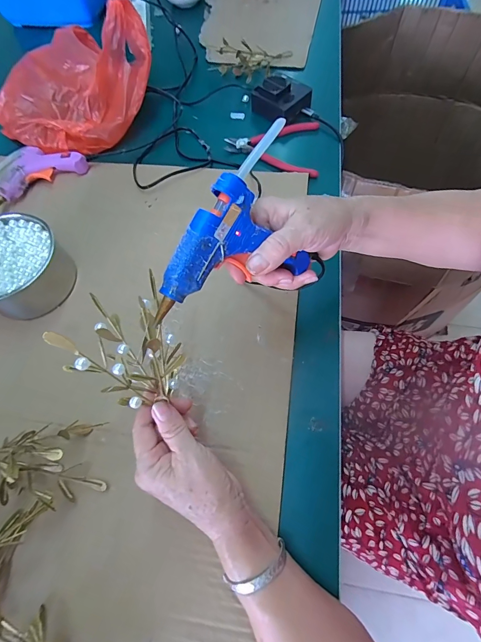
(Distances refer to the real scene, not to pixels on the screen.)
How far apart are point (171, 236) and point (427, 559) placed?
0.495m

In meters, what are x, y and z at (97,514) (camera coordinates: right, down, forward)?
(-0.137, 0.186, 0.331)

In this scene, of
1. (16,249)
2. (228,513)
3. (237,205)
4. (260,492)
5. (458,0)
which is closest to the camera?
(237,205)

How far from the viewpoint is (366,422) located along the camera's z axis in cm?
48.2

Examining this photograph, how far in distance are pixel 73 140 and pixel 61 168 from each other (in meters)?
0.064

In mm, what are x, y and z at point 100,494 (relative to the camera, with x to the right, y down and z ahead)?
(-137, 171, 338)

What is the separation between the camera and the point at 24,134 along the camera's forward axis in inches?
20.82

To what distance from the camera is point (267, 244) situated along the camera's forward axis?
25.7 cm

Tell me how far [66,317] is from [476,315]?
1251mm

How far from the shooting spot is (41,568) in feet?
1.039

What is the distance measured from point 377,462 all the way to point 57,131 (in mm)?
679

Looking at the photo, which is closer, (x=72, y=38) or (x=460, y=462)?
(x=460, y=462)

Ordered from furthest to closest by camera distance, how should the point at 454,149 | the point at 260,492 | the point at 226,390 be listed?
the point at 454,149
the point at 226,390
the point at 260,492

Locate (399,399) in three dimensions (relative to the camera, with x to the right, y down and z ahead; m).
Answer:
(0.220, 0.108, 0.458)

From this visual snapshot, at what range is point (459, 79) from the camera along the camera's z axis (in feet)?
2.604

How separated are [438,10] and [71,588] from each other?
1136 millimetres

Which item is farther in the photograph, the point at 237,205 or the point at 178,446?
the point at 178,446

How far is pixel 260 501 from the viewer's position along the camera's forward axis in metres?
0.332

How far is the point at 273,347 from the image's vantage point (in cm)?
38.3

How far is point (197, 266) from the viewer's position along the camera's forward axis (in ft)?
0.797

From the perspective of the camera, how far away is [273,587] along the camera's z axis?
10.40 inches

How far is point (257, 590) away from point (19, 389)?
0.329 metres

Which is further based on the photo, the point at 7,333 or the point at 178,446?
the point at 7,333
